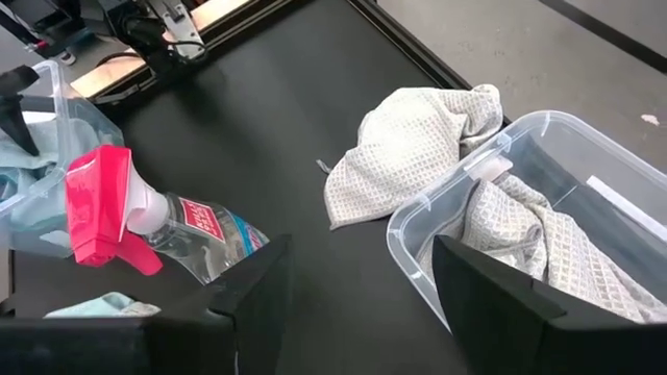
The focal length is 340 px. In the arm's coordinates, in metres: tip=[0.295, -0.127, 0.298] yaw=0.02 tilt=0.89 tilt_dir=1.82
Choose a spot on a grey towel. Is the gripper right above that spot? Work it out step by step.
Grey towel: pixel (542, 250)
Spot straight below the gripper: (416, 335)
Error right in the picture ≈ 0.111 m
Error up in the picture ≈ 0.052 m
Picture right, in the arm's axes = (cos(yaw), sin(yaw)) = (cos(0.02), sin(0.02)) = (1.000, 0.020)
Picture up, in the arm's axes = (-sin(yaw), cos(yaw)) = (-0.020, 1.000)
Move = error right * picture right + error up * picture up = 0.111 * (1.000, 0.020) + 0.052 * (-0.020, 1.000) = (0.110, 0.054) m
Goal = tip + move = (0.295, -0.127) + (0.110, 0.054) = (0.405, -0.073) m
Length of the move = sqrt(0.110^2 + 0.054^2) = 0.123 m
Lined up (within 0.02 m)? 0.123 >= 0.02, so no
